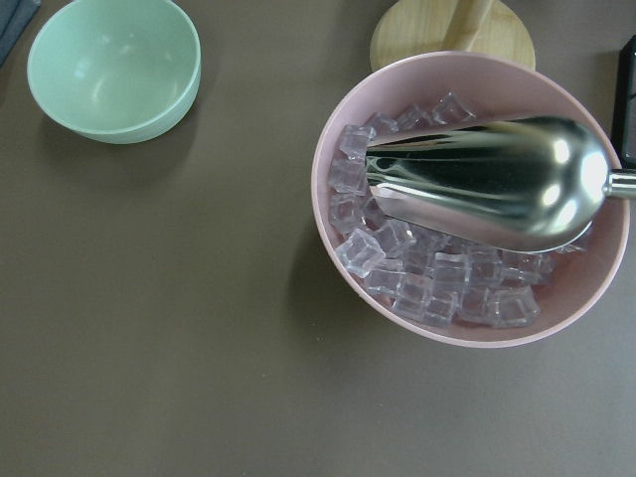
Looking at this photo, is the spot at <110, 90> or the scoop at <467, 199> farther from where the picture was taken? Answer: That's the spot at <110, 90>.
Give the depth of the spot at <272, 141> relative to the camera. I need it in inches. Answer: It's 16 in away.
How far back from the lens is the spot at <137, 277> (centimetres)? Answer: Somewhere near 37 cm.
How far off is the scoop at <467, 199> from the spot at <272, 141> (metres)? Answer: Around 0.18 m.
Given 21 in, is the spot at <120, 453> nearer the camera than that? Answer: yes
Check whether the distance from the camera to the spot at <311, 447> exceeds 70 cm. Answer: no
